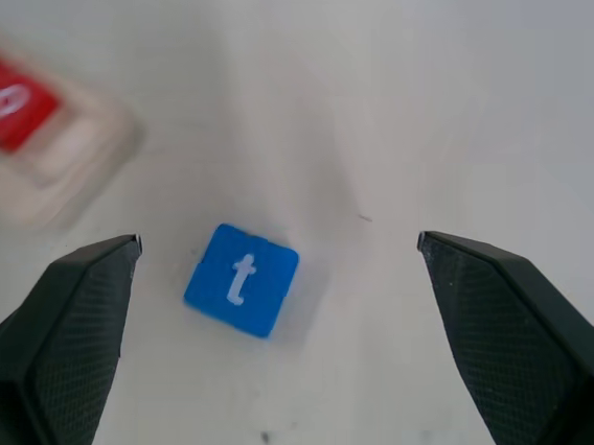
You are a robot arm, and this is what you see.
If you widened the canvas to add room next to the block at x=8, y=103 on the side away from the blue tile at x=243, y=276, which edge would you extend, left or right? left
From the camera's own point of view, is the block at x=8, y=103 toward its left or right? left
